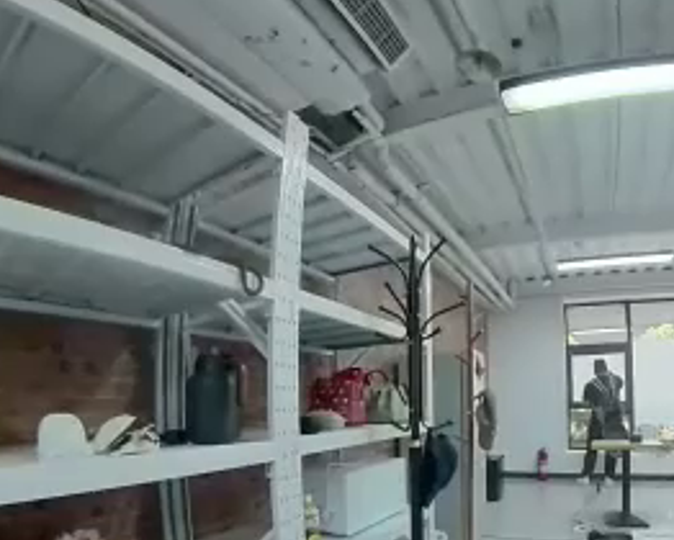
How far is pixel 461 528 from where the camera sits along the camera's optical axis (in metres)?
2.12

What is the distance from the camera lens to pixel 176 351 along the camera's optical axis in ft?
4.64

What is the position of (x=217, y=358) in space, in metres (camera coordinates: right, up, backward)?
(-0.295, -0.201, -0.952)

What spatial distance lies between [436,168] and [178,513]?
9.154ft

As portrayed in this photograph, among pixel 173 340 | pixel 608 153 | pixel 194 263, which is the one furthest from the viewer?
pixel 608 153

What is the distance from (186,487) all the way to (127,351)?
52.9cm

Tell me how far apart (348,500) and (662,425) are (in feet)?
16.35

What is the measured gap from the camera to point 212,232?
171.8cm

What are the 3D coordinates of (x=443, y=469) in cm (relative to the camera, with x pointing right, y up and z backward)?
(34.5, -66.1, -115.4)

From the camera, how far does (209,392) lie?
0.90 meters

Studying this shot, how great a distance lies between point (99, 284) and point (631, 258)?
4.14 meters

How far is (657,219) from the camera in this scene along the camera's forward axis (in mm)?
3008

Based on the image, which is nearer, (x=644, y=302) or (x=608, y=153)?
(x=608, y=153)

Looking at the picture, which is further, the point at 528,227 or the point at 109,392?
the point at 528,227

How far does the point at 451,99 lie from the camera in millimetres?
2221

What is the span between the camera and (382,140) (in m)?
2.33

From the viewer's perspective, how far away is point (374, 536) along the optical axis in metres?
1.23

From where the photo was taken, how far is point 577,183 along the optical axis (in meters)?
2.95

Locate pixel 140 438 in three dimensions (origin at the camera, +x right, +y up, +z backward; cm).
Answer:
(-42.7, -31.7, -75.7)

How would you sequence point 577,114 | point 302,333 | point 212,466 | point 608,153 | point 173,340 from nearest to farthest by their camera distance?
point 212,466
point 173,340
point 302,333
point 577,114
point 608,153

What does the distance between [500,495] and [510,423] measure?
1.24 metres

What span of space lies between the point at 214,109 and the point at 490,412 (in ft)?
5.08

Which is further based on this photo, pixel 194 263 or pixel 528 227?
pixel 528 227
